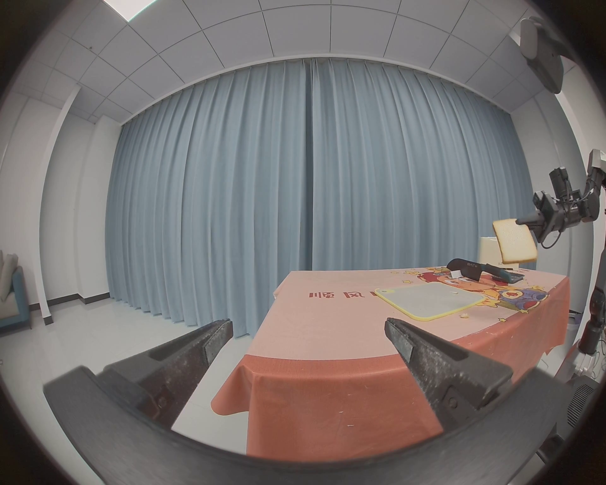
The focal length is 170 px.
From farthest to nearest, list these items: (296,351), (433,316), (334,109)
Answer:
(334,109), (433,316), (296,351)

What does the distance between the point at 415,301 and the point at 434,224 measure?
3.847ft

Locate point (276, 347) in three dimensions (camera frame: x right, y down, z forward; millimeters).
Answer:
(-37, 146, 202)

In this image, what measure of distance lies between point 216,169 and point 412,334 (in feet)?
5.319

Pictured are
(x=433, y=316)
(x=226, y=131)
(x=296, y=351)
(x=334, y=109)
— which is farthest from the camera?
(x=226, y=131)

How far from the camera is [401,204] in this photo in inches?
45.58

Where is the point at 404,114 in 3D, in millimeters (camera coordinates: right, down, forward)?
(950, -1186, 1139)

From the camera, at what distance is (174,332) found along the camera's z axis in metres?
1.203

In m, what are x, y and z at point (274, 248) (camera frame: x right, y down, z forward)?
(-0.215, 0.050, 1.227)

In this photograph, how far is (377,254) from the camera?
118.2 centimetres

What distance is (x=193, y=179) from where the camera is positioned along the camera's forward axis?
4.298 ft

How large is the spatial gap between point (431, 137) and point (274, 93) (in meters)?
1.543

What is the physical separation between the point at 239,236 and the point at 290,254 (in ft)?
1.521

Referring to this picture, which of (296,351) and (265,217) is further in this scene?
(265,217)

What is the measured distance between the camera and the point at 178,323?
136.4 centimetres

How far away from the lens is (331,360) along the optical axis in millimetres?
173

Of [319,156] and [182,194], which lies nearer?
[319,156]

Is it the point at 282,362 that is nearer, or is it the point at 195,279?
the point at 282,362

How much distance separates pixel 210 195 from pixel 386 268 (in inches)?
61.74

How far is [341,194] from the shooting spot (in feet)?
3.891

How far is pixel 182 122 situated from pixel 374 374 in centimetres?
238.7

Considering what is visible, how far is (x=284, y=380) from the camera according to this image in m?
0.149

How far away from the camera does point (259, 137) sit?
1233 mm
